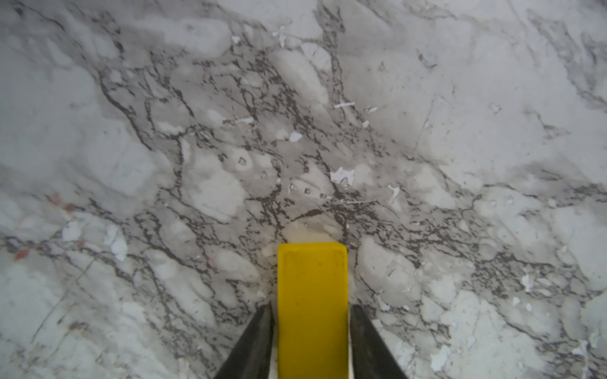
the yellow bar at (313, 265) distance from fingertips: 2cm
